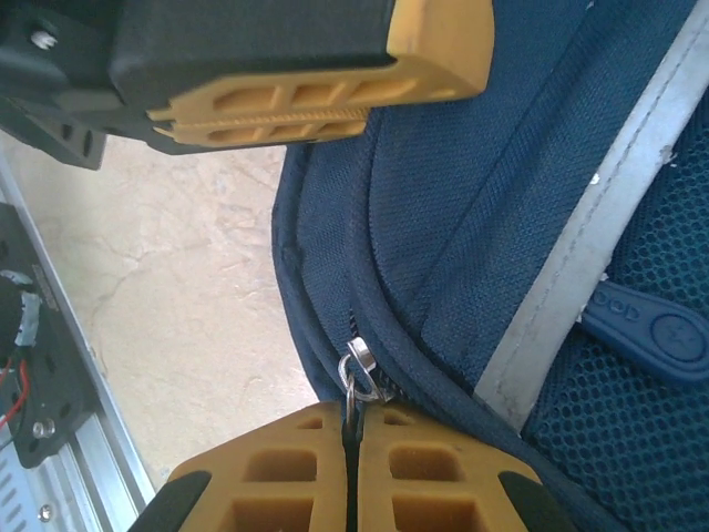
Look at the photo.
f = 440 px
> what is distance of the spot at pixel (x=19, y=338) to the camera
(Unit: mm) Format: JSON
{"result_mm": 288}
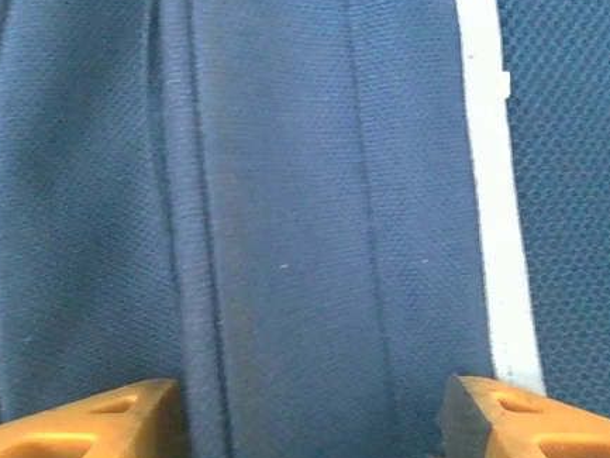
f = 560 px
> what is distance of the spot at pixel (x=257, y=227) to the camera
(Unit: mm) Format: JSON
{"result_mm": 84}
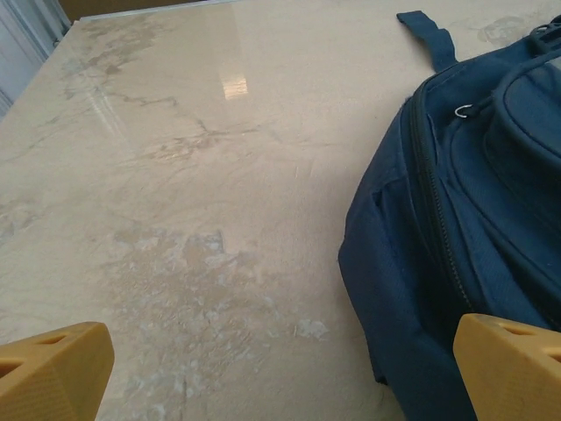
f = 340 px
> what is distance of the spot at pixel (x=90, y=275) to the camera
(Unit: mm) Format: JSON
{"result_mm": 203}
